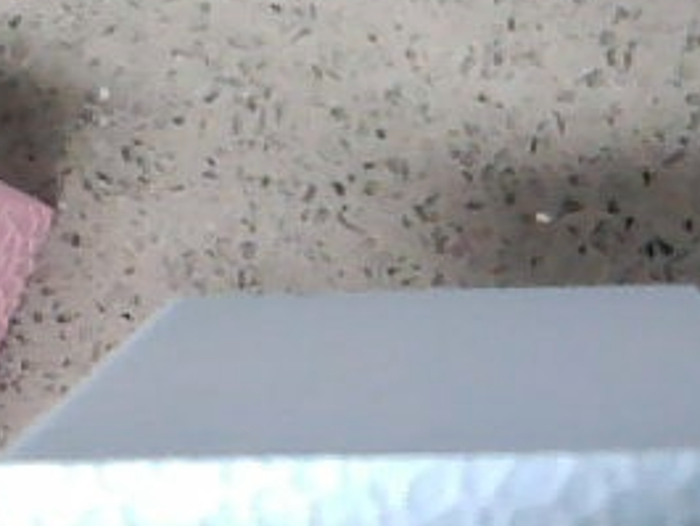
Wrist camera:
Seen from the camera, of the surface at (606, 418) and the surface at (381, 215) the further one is the surface at (381, 215).
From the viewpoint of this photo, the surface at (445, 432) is 8.8 cm away.
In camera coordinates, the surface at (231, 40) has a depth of 21.8 cm.
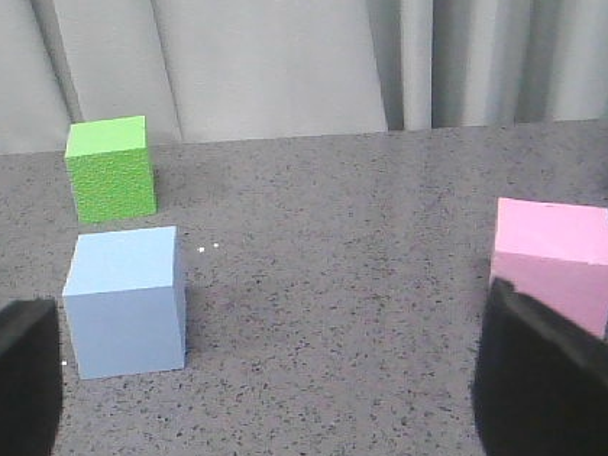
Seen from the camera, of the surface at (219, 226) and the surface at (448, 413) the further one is the surface at (219, 226).
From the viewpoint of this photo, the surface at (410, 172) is 60.5 cm away.
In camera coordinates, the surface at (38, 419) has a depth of 9.6 cm.
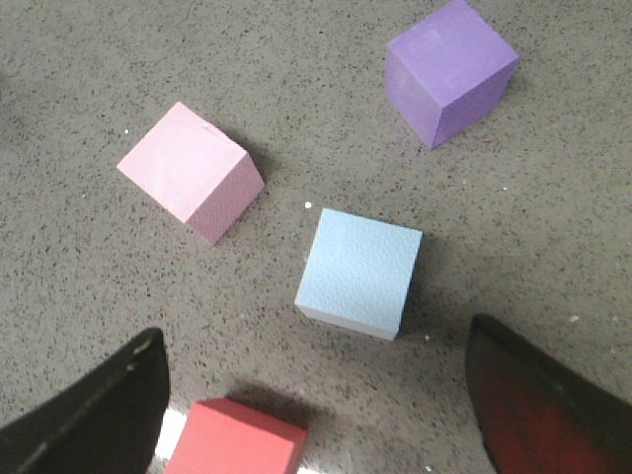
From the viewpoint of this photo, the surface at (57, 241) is 36.7 cm away.
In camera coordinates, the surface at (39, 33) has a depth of 42.6 cm.
